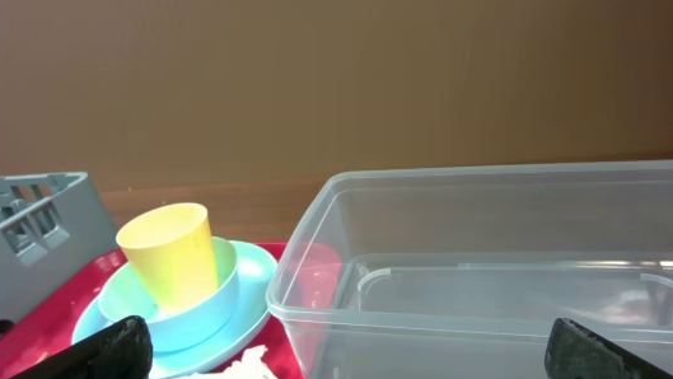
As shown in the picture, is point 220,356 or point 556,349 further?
point 220,356

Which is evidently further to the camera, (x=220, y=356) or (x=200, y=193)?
(x=200, y=193)

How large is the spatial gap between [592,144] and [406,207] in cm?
34.9

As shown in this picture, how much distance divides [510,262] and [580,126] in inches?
11.33

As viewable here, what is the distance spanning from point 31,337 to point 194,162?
340 mm

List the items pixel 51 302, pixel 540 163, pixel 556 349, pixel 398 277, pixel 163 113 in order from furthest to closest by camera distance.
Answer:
pixel 163 113 > pixel 540 163 > pixel 51 302 > pixel 398 277 > pixel 556 349

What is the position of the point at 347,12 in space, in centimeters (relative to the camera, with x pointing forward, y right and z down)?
(52.8, 1.5, -22.9)

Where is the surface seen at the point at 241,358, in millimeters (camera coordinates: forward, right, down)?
(326, -74, 132)

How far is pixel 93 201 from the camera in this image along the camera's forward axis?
19.73 inches

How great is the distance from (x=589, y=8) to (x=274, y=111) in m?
0.428

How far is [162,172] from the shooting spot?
0.693 m

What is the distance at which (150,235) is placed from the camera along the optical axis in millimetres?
364

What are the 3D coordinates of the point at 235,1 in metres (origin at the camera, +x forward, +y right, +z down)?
(0.544, -0.132, -0.248)

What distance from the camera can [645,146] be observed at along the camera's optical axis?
0.545 meters

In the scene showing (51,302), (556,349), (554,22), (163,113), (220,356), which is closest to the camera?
(556,349)

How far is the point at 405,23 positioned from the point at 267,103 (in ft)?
0.731

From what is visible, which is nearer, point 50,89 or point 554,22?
point 554,22

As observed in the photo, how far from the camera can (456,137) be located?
58.3cm

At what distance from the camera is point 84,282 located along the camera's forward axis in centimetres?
46.0

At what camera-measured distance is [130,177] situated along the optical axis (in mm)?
710

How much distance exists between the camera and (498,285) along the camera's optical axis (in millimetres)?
357

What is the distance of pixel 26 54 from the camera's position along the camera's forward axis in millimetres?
633

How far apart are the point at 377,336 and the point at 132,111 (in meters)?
0.576
